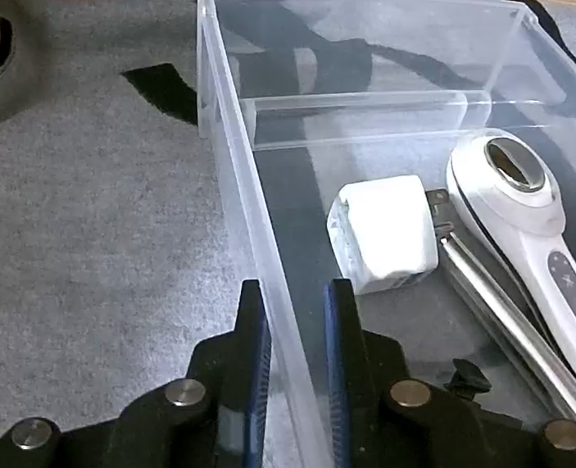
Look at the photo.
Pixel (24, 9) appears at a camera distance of 230 millimetres.
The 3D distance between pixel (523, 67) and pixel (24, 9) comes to 268 millimetres.
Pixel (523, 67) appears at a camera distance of 220 millimetres.
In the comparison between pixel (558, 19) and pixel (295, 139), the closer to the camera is pixel (295, 139).
